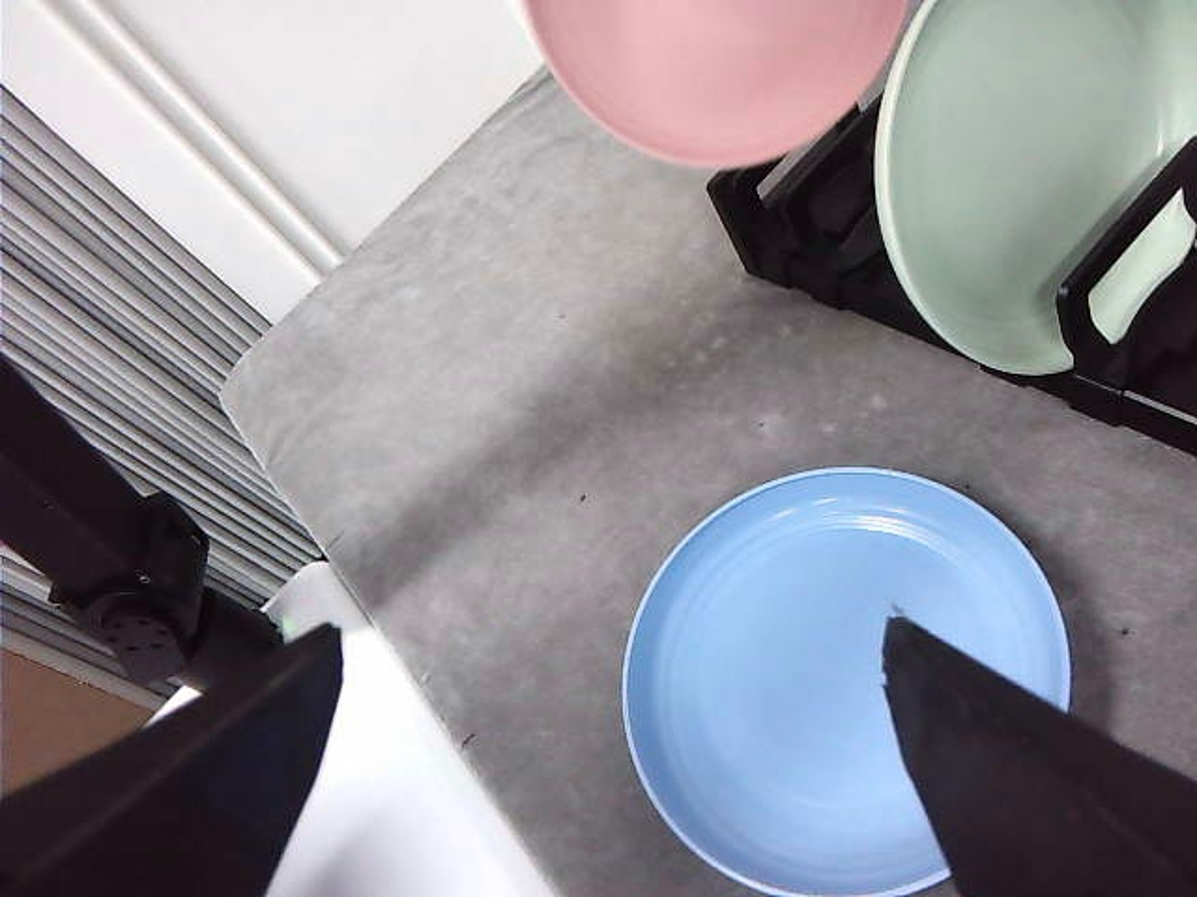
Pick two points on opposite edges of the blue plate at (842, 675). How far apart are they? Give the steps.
Real size: about 19.6 cm
Edges: (706, 859), (964, 497)
Size in the image = sqrt((964 - 706)^2 + (859 - 497)^2) = 445 px
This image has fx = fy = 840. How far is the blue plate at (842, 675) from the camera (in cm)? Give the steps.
Depth = focal length * real size / size in the image = 840 * 19.6 / 445 = 37.0 cm
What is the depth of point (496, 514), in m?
0.57
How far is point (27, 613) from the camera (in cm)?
151.5
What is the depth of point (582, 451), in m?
0.56
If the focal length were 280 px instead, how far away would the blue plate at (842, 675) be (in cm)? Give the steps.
Depth = focal length * real size / size in the image = 280 * 19.6 / 445 = 12.3 cm
